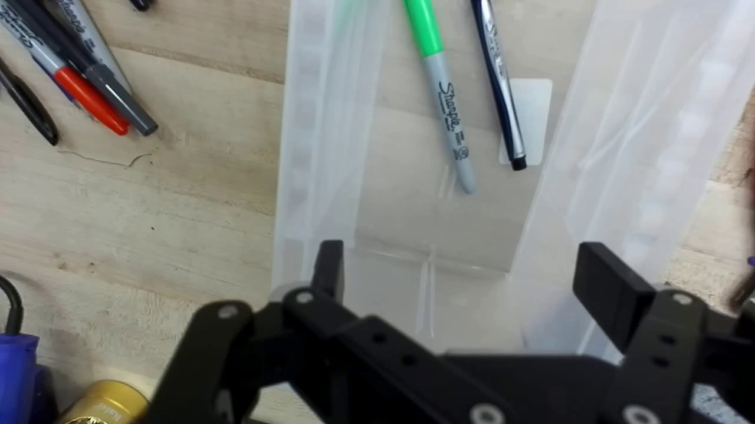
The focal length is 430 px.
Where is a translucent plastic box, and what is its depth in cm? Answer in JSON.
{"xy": [460, 258], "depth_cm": 29.5}
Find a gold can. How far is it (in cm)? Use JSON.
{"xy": [111, 404], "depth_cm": 37.6}
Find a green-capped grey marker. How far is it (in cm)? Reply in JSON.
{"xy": [426, 28], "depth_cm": 23.3}
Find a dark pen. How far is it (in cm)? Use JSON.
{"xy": [19, 92], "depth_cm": 29.0}
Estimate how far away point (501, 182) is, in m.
0.273
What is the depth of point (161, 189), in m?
0.312
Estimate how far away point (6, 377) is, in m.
0.304
